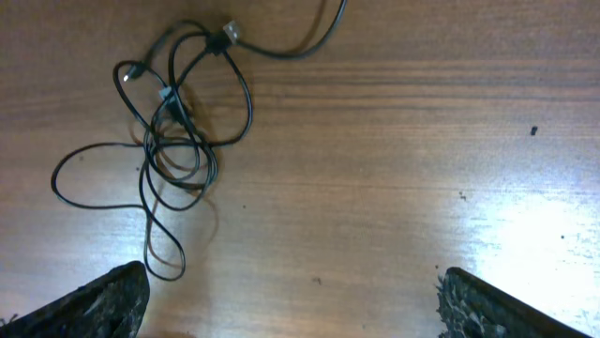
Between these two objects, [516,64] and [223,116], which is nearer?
[516,64]

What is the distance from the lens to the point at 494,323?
7.0 centimetres

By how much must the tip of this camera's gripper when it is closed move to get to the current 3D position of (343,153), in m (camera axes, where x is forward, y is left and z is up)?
(0.171, -0.040, 0.048)

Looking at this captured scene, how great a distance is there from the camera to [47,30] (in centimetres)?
28.8

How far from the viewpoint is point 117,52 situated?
0.279m

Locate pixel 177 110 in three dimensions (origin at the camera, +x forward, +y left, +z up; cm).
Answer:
(28.2, 11.1, 5.4)

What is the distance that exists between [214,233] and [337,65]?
0.211 metres

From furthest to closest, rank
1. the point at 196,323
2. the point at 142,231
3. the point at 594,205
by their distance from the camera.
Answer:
the point at 196,323
the point at 142,231
the point at 594,205

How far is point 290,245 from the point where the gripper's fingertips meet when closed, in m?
0.220

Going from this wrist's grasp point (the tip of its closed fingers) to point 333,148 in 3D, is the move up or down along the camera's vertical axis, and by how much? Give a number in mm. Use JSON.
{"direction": "up", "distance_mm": 52}

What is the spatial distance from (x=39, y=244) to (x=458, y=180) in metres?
0.503

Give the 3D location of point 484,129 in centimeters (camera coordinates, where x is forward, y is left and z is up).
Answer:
(23.4, -14.5, 3.0)

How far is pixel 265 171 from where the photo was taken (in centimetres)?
28.8

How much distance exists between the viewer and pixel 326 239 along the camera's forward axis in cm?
29.9

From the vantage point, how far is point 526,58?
213 millimetres

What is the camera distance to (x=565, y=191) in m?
0.237

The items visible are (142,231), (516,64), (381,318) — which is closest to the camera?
(516,64)

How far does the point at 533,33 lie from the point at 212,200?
299 millimetres

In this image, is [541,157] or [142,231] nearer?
[541,157]

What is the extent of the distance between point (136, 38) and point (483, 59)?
0.941 ft

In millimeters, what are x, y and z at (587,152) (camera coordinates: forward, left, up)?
(224, -216, 12)

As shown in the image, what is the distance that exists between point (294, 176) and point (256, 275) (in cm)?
12.8

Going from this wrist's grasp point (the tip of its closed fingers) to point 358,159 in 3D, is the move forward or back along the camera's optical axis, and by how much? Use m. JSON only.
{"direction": "forward", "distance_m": 0.169}

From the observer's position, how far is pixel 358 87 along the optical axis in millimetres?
244

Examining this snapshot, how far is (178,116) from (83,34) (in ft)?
0.384

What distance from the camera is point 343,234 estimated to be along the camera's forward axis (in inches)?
11.52

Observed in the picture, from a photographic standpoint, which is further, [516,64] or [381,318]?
[381,318]
